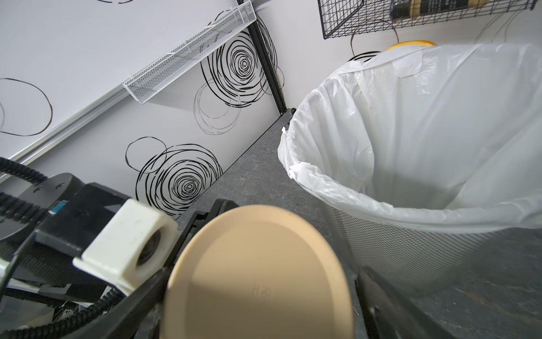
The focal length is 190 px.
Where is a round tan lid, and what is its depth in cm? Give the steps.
Location: (258, 279)
Endpoints: (172, 272), (343, 272)
Span in pixels = 343 - 172 = 171 px
True span: about 7.7 cm
Depth = focal length * true span / span in pixels = 190 * 7.7 / 171 = 8.6 cm
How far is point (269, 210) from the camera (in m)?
0.101
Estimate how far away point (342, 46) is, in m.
0.562
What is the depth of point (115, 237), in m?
0.085
